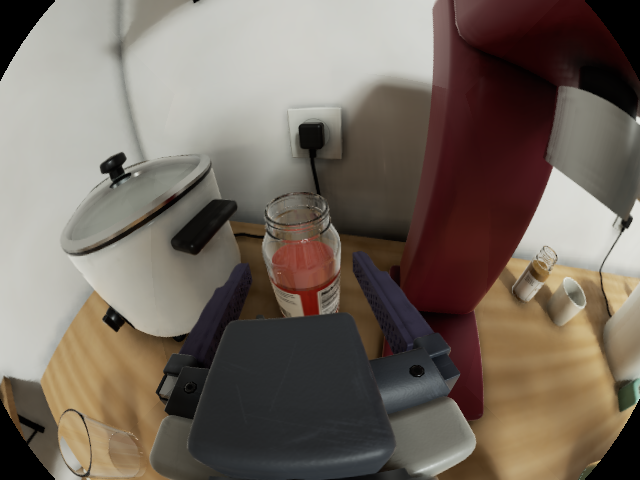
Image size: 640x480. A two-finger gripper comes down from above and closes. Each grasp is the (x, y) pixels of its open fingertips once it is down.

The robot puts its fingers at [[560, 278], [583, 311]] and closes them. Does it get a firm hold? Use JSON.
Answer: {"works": false, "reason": "slips"}

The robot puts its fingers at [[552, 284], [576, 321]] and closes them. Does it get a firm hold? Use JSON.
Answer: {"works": true}

